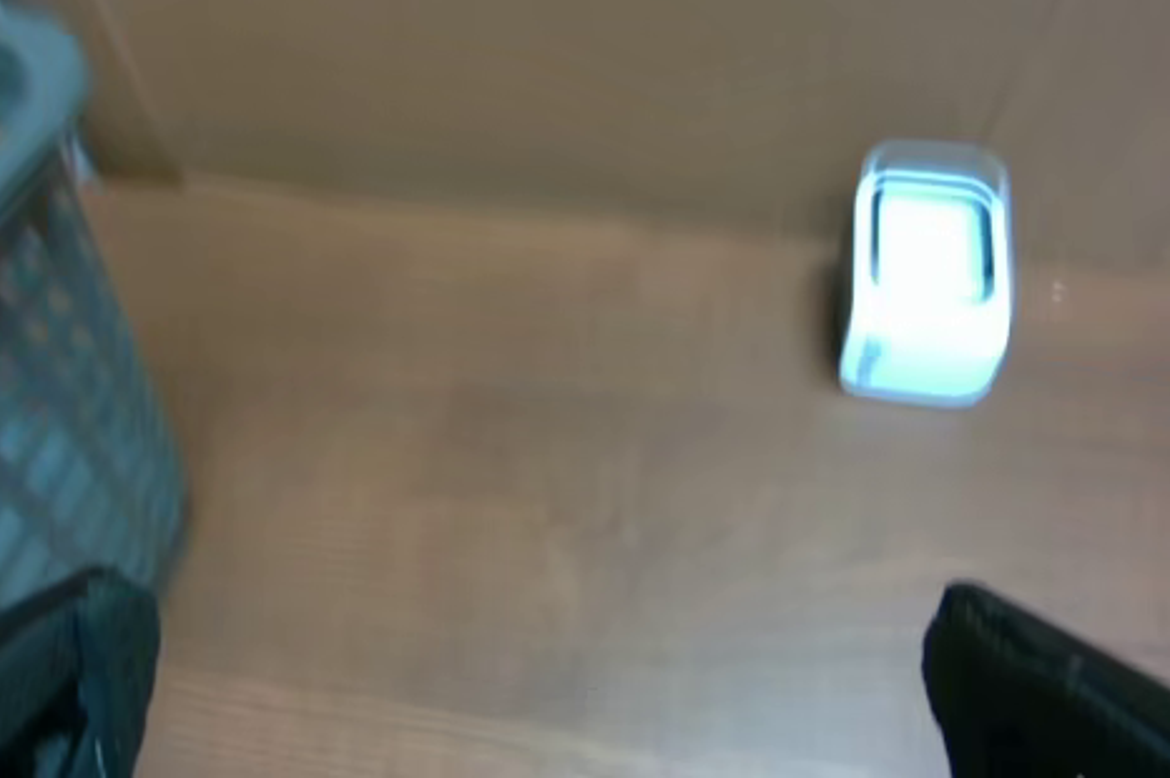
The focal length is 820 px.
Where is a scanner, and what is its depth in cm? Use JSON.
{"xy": [932, 274], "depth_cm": 47.0}
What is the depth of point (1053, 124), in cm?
52.9
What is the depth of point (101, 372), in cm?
33.1
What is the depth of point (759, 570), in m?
0.432
